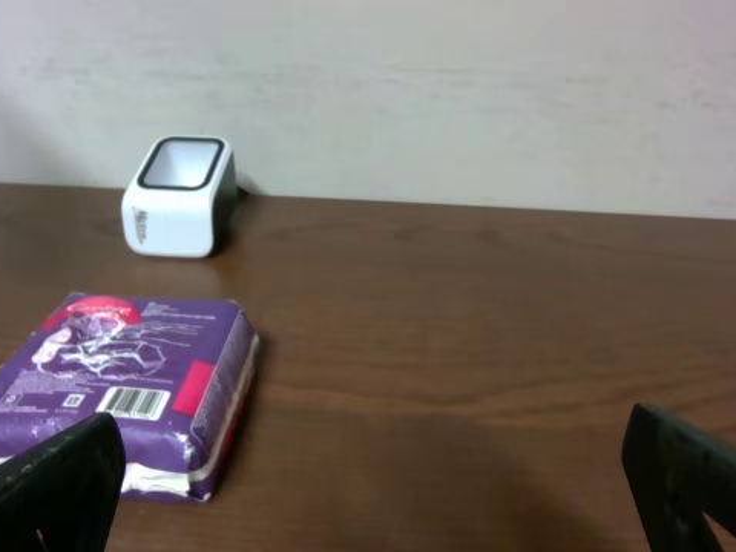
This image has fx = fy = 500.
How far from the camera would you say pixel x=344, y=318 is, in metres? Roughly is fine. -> 0.40 metres
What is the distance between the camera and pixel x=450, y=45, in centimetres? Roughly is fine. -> 50 centimetres
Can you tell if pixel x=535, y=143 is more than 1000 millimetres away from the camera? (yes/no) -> No
